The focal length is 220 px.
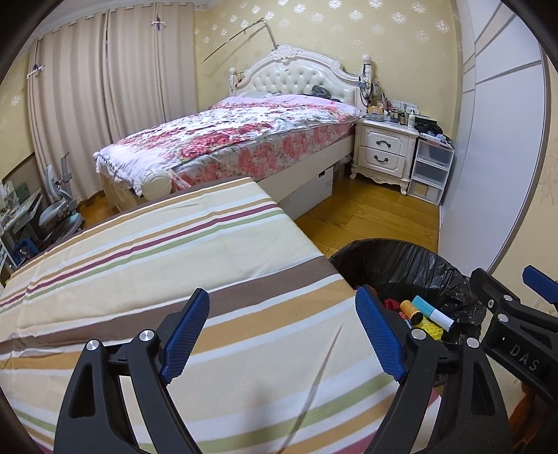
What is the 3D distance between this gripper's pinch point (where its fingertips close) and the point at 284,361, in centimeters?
6.4

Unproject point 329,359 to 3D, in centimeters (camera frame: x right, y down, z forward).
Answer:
(3.7, 9.6, 14.3)

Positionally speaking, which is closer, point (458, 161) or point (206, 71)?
point (458, 161)

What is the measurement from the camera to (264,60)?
1923mm

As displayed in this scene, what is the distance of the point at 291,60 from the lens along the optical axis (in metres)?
1.77

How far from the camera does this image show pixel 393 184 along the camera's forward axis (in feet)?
5.73

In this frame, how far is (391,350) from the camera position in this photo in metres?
0.07

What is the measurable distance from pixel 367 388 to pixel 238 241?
0.683 feet

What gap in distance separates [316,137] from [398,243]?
973 mm

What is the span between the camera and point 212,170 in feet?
2.22

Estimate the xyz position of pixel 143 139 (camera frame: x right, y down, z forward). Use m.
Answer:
(-0.829, -0.568, 0.991)

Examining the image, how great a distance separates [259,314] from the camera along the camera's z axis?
179 mm

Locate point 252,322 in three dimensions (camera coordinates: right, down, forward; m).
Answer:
(-0.026, 0.076, 0.172)

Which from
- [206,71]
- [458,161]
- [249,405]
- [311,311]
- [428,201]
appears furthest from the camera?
[206,71]

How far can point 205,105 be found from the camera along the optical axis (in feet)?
9.07

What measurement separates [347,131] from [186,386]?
171.3cm

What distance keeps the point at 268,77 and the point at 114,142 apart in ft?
6.76

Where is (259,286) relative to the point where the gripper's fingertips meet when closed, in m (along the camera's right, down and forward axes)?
(-0.021, 0.016, 0.072)

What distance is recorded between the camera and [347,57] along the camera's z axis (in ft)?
4.91

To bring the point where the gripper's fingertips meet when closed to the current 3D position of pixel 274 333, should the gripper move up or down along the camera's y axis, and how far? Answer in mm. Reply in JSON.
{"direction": "down", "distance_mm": 47}

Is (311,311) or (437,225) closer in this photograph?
(311,311)

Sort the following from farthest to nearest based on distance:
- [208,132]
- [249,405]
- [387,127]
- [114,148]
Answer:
[387,127] > [114,148] > [208,132] > [249,405]

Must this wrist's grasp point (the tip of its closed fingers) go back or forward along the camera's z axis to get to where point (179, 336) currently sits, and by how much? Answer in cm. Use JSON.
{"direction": "back", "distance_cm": 5.8}

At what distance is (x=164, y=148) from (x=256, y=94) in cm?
194.5

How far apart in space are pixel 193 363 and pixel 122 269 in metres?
0.17

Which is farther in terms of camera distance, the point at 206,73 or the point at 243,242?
the point at 206,73

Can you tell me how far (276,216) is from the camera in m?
0.29
